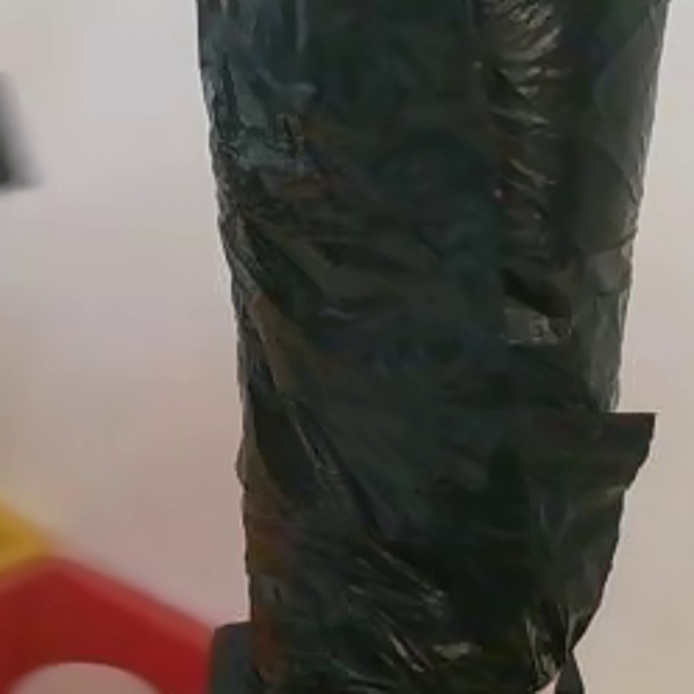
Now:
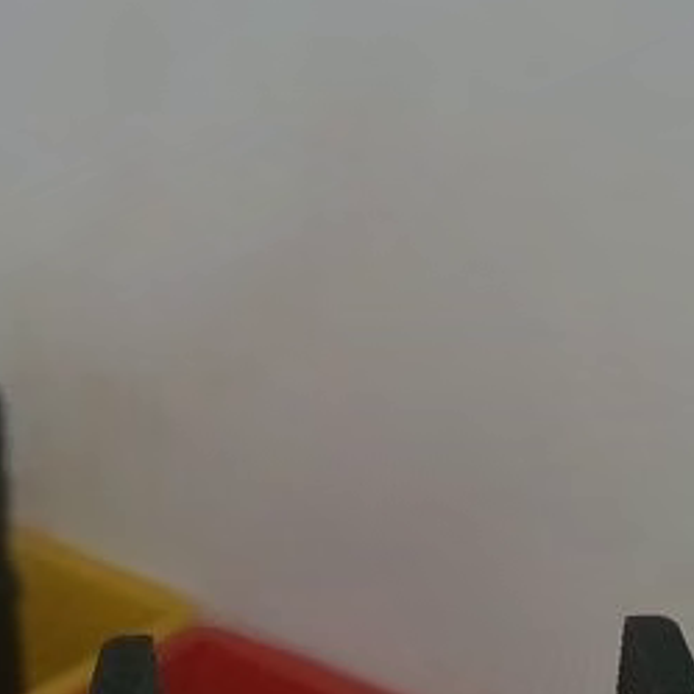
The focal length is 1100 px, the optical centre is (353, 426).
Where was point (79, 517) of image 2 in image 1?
out of view
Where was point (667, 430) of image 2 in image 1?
hidden
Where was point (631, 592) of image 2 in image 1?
hidden
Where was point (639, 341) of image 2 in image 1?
hidden
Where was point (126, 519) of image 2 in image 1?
out of view
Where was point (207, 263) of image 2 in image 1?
[114, 193]
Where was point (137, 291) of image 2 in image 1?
[36, 210]
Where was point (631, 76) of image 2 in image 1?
hidden
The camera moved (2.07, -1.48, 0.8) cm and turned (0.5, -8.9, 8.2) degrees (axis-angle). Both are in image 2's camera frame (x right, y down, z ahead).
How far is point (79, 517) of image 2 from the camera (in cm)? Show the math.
In image 1: out of view, so can't triangulate
Depth ≈ 54.4 cm
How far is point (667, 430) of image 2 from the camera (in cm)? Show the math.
In image 1: hidden, so can't triangulate
Depth ≈ 36.2 cm
